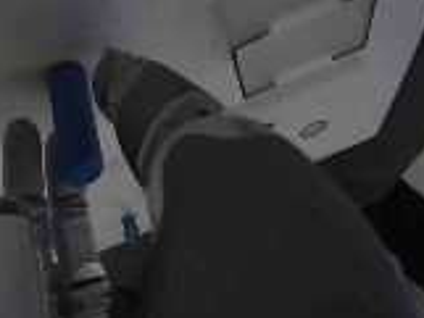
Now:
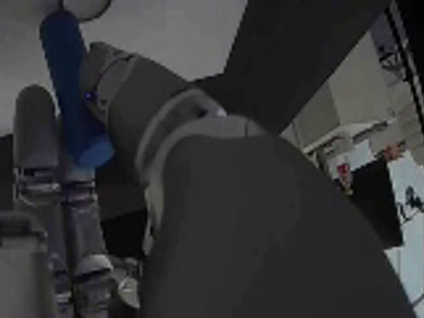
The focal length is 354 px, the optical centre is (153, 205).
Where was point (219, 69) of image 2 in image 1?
[375, 135]
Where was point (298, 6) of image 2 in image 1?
[423, 92]
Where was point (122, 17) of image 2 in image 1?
[327, 129]
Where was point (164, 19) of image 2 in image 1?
[347, 123]
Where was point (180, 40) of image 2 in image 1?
[353, 128]
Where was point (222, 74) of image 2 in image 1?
[376, 137]
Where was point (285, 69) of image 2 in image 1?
[417, 122]
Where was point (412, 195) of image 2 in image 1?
out of view
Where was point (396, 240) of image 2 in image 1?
out of view
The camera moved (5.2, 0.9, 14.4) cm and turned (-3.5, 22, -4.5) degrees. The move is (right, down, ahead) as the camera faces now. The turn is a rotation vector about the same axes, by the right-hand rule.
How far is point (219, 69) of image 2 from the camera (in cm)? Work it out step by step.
Same point in image 1: (375, 135)
Lens distortion: too large to triangulate
Depth ≈ 24.1 cm
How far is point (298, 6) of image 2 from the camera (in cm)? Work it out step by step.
Same point in image 1: (423, 92)
Lens distortion: too large to triangulate
Depth ≈ 19.0 cm
